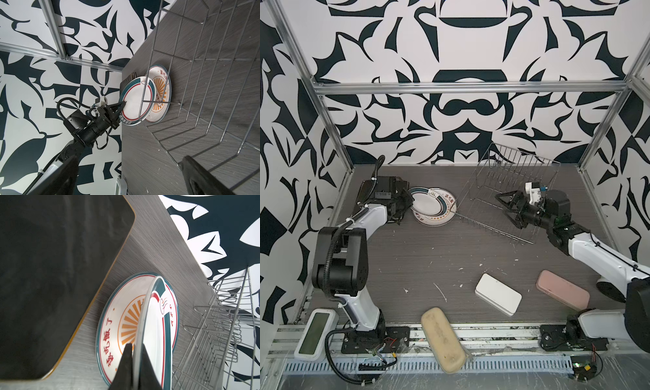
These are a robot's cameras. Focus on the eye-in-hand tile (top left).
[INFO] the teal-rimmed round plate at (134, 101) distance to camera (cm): 43.2
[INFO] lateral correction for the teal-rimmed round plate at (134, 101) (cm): 2.2 to the right
